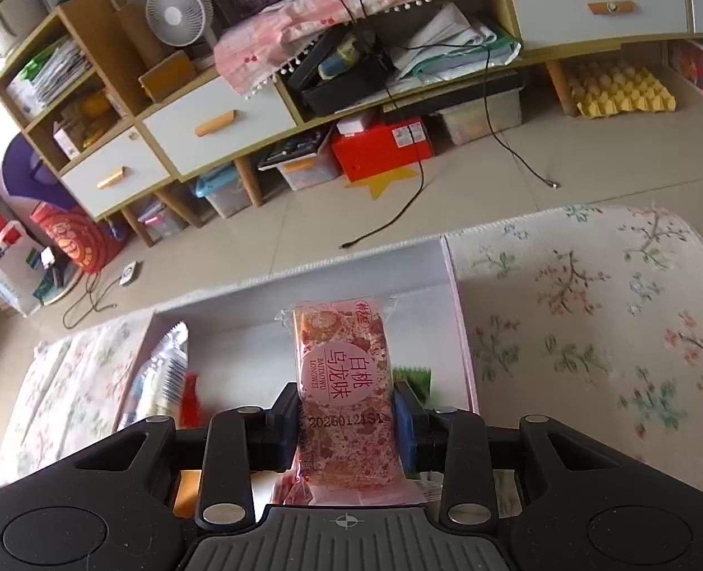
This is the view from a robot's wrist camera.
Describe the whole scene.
In the foreground, a black two-jawed gripper is over an open, light-coloured box that sits on a cloth patterned with flowers and leaves. Beyond it is a tiled floor with loose cables, and a long wooden unit with white drawers and storage boxes underneath. A fan, papers and a pink cloth are on or around the unit.

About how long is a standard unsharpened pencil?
About 19 centimetres.

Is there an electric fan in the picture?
Yes, a white one.

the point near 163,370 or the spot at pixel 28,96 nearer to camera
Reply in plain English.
That would be the point near 163,370.

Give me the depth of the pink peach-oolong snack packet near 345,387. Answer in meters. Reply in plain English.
I'd say 0.127 m.

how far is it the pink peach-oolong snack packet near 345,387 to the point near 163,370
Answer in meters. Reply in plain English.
I'd say 0.118 m.

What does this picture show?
A black gripper holds a wrapped pink snack above an open box on a floral cloth, with furniture in the background.

